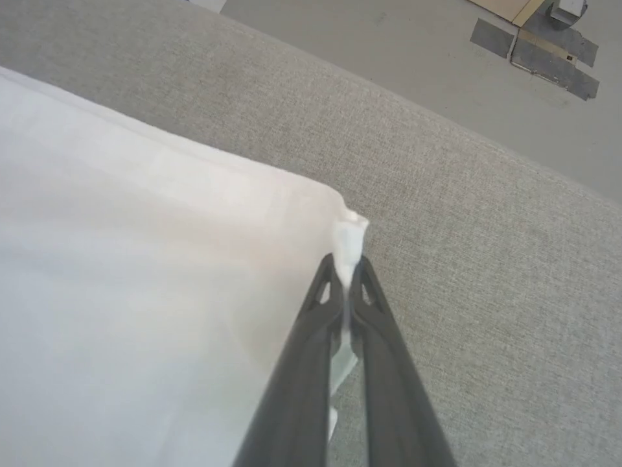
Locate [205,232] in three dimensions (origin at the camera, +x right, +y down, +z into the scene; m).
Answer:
(-0.045, -0.001, 0.139)

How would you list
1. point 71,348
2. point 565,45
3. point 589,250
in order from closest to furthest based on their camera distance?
1. point 71,348
2. point 589,250
3. point 565,45

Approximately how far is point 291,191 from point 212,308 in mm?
60

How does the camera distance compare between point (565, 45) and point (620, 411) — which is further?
point (565, 45)

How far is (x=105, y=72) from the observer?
0.497ft

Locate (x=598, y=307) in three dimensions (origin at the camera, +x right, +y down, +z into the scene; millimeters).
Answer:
(140, 36, 143)

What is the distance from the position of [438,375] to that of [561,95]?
1.932ft

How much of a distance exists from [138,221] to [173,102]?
58mm

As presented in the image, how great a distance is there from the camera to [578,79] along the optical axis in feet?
1.61

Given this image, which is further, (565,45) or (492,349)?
(565,45)

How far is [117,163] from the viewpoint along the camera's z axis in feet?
0.47

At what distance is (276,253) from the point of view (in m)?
0.14

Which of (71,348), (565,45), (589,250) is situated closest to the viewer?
(71,348)

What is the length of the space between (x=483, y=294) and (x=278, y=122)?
124mm

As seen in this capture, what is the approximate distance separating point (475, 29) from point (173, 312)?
2.050 feet

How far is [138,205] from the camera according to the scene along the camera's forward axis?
140mm

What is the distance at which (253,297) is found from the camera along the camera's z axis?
0.444 ft

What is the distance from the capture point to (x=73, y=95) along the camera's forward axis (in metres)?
0.15

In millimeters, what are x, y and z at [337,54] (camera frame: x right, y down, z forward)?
(43, -290, 506)

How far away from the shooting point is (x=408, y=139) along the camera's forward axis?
0.16 m

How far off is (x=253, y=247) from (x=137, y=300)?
0.05 metres

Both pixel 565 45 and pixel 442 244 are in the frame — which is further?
pixel 565 45

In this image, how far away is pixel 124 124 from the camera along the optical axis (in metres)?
0.15
